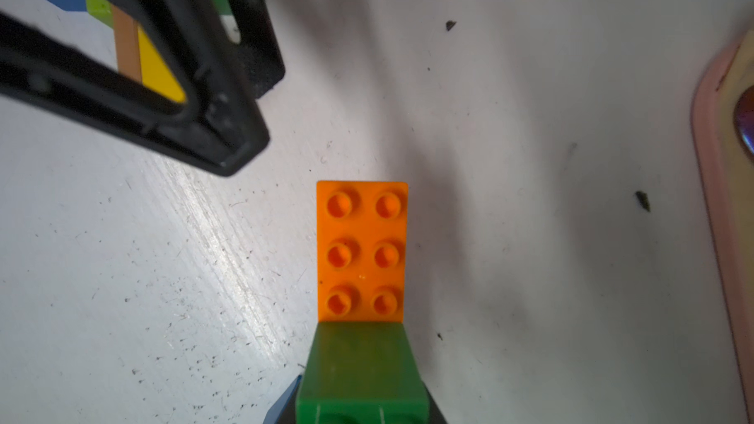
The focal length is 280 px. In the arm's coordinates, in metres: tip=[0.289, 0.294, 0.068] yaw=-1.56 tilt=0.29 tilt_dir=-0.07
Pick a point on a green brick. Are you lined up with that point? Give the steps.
Green brick: pixel (363, 376)
Going straight down, the gripper lands at: (358, 393)
Offset right in the image: about 0.001 m
Offset up in the image: about 0.021 m
Image right, in the arm's axes = (cos(yaw), sin(yaw)) = (cos(-1.56), sin(-1.56)) = (0.011, -1.000)
Image up, in the arm's axes = (-sin(yaw), cos(yaw)) = (1.000, 0.011)
Move = offset right * image right + offset up * image up = 0.001 * (0.011, -1.000) + 0.021 * (1.000, 0.011) = (0.021, -0.001) m
New position = tip + move = (0.289, 0.294) + (0.021, -0.001) = (0.310, 0.293) m
Distance to move = sqrt(0.021^2 + (-0.001)^2) = 0.021 m
Lined up (within 0.02 m)? 0.021 >= 0.02, so no
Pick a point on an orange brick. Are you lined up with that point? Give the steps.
Orange brick: pixel (362, 252)
Going straight down, the gripper lands at: (358, 393)
Offset right in the image: about 0.001 m
Offset up in the image: about 0.045 m
Image right, in the arm's axes = (cos(yaw), sin(yaw)) = (cos(-1.56), sin(-1.56)) = (0.011, -1.000)
Image up, in the arm's axes = (-sin(yaw), cos(yaw)) = (1.000, 0.011)
Move = offset right * image right + offset up * image up = 0.001 * (0.011, -1.000) + 0.045 * (1.000, 0.011) = (0.045, -0.001) m
New position = tip + move = (0.289, 0.294) + (0.045, -0.001) = (0.334, 0.293) m
Distance to move = sqrt(0.045^2 + (-0.001)^2) = 0.045 m
Lined up (within 0.02 m)? 0.045 >= 0.02, so no
